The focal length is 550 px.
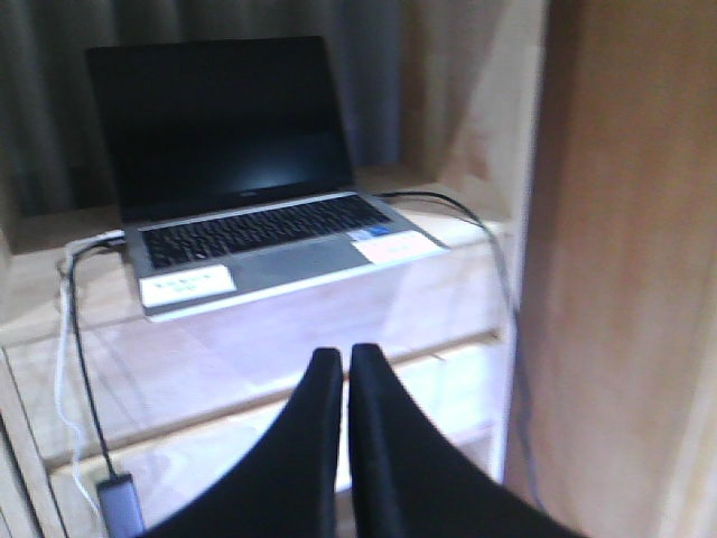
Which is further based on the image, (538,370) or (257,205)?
(538,370)

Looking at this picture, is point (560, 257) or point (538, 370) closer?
point (560, 257)

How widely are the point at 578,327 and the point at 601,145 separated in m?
0.270

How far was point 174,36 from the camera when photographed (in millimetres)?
799

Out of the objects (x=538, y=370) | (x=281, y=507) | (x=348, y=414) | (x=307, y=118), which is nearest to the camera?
(x=281, y=507)

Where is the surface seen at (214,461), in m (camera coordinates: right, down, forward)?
(-0.146, 0.245, 0.637)

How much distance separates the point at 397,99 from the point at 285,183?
11.03 inches

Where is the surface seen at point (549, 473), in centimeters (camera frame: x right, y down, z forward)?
(35.1, 38.7, 95.2)

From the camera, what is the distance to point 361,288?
0.638 m

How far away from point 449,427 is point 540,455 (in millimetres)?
283

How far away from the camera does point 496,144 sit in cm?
69.6

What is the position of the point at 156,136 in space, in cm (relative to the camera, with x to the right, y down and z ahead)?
(-23.2, -13.6, 69.2)

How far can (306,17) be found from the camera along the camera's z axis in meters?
0.875

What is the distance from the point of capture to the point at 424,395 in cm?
73.8

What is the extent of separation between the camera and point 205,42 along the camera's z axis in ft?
2.366

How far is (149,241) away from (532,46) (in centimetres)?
47.7

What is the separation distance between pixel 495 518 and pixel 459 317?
675mm

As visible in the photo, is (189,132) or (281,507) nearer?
(281,507)

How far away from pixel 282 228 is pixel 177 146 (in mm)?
178

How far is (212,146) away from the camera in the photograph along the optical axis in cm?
71.6

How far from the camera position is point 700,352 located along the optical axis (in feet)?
2.139

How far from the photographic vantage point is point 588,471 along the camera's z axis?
86.3cm

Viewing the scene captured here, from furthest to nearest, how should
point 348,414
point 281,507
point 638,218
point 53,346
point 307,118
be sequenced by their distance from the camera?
point 307,118 → point 638,218 → point 53,346 → point 348,414 → point 281,507
